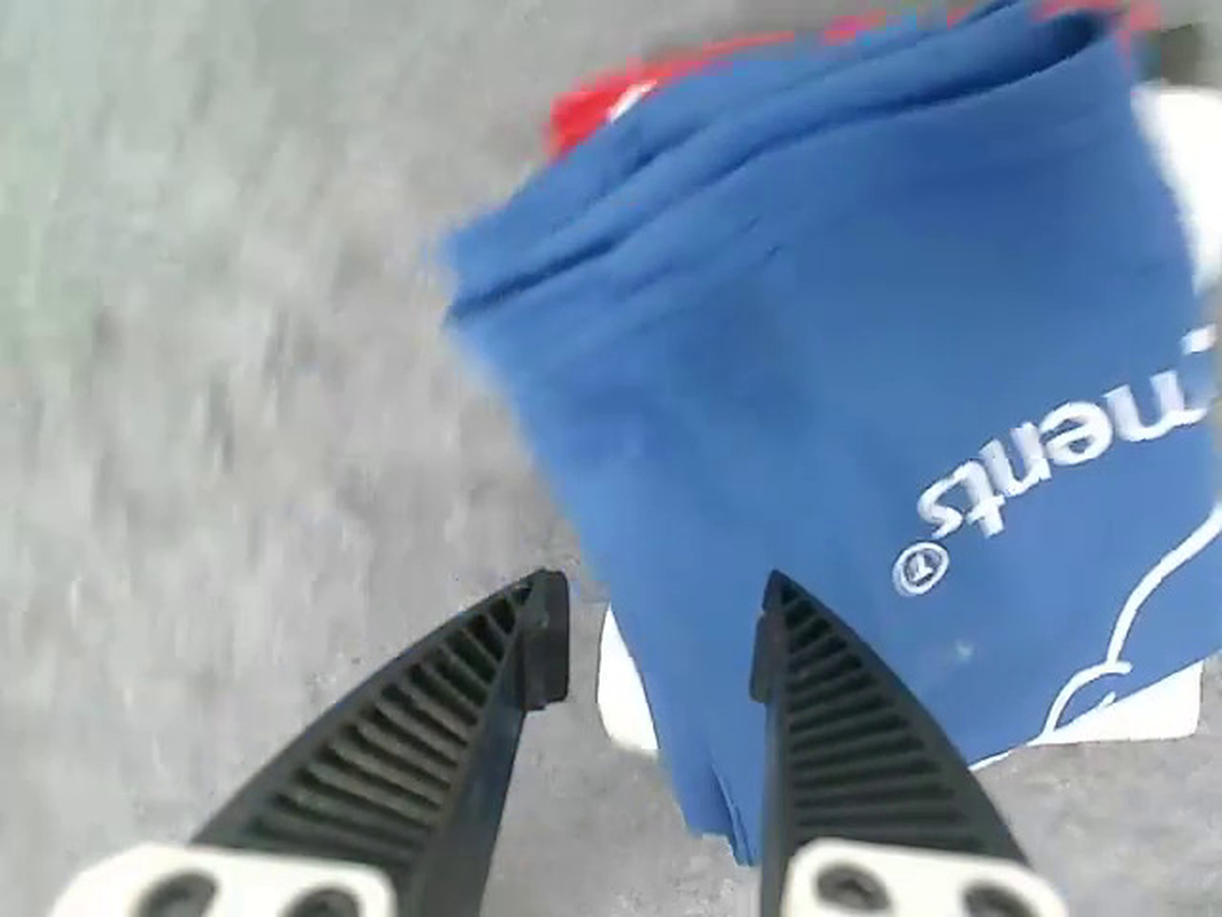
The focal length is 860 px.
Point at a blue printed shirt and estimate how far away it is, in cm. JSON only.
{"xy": [860, 383], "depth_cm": 17.0}
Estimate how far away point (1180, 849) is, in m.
0.290
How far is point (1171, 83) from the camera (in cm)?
23.8
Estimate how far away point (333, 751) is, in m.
0.090
